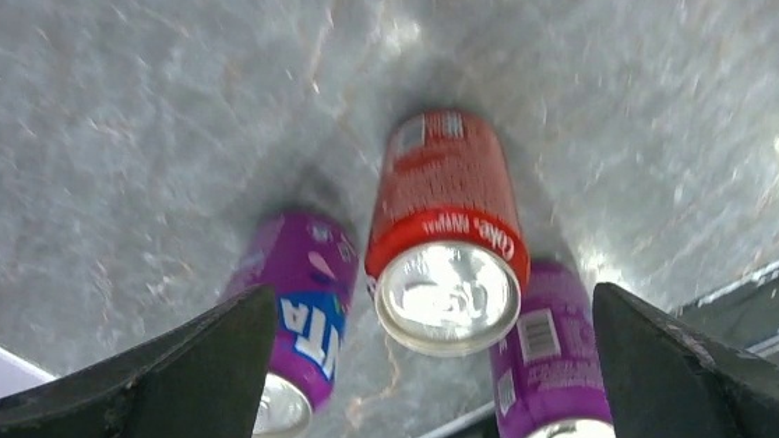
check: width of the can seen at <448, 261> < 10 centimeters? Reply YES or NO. YES
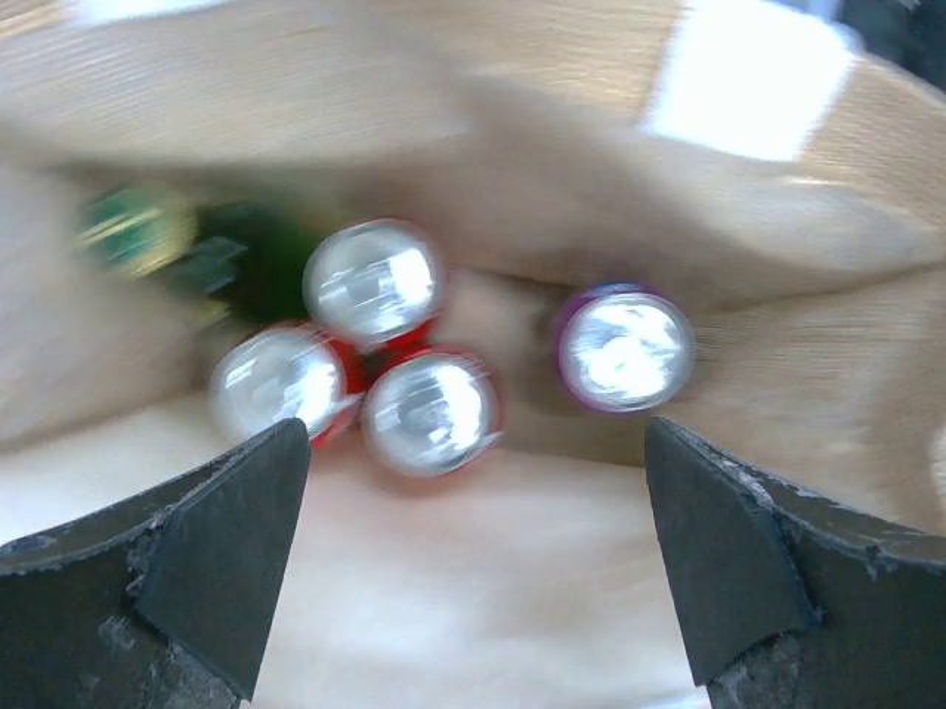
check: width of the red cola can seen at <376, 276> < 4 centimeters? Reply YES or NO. NO
